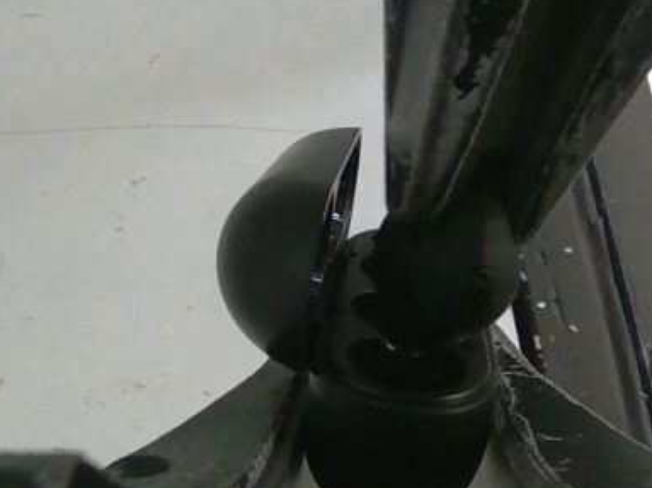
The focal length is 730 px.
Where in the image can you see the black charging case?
[390, 465]

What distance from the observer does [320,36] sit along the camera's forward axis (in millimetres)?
418

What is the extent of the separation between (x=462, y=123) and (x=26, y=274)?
306mm

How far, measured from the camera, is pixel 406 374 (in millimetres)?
91

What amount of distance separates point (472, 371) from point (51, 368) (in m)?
0.276

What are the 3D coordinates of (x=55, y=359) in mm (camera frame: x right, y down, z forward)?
(-115, 50, 331)

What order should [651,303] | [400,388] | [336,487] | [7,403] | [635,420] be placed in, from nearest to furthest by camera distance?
1. [336,487]
2. [400,388]
3. [7,403]
4. [635,420]
5. [651,303]

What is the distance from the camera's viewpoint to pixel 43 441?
31.8 cm

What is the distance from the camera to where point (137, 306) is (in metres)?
0.345

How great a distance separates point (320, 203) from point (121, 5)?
0.346 metres

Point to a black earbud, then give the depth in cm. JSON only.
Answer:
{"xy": [453, 276], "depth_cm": 8.5}

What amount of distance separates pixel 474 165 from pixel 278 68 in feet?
1.112

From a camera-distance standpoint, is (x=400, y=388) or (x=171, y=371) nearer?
(x=400, y=388)

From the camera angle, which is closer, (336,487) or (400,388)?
(336,487)

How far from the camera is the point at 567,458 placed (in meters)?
0.075

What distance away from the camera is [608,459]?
0.074m

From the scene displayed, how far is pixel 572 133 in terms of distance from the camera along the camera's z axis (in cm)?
7.5

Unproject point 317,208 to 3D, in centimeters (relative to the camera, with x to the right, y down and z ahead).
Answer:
(-0.1, -0.5, 9.3)

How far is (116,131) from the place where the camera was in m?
0.374
